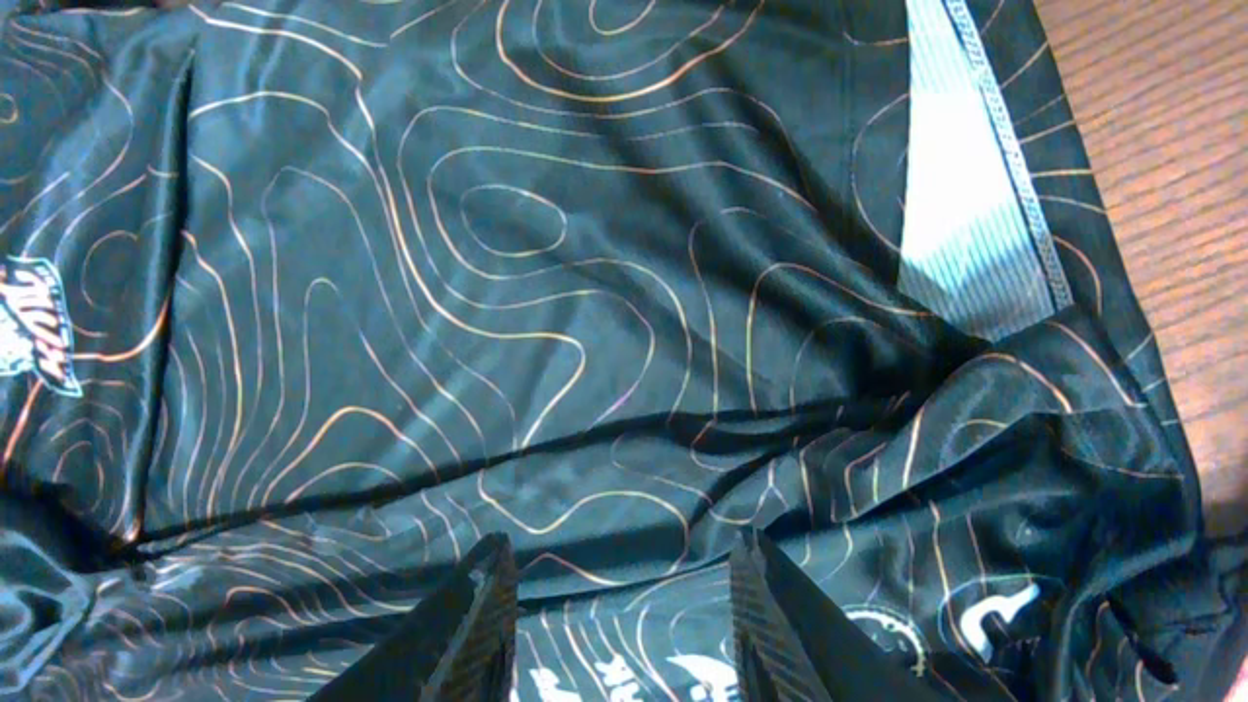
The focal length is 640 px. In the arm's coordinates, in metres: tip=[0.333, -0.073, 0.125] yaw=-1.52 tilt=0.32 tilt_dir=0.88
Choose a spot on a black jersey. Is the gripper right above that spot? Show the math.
Black jersey: pixel (613, 281)
Spot straight below the gripper: (712, 369)
Error right in the picture ≈ -0.037 m
Error up in the picture ≈ 0.030 m
Picture right, in the arm's axes = (cos(yaw), sin(yaw)) = (cos(-1.52), sin(-1.52)) = (0.051, -0.999)
Picture up, in the arm's axes = (-sin(yaw), cos(yaw)) = (0.999, 0.051)
Move = error right × picture right + error up × picture up = -0.037 × (0.051, -0.999) + 0.030 × (0.999, 0.051) = (0.028, 0.038) m
New position = tip + move = (0.333, -0.073) + (0.028, 0.038) = (0.361, -0.035) m
Length of the move = √(0.028² + 0.038²) = 0.047 m
Lined up (within 0.02 m)? 0.047 ≥ 0.02, so no
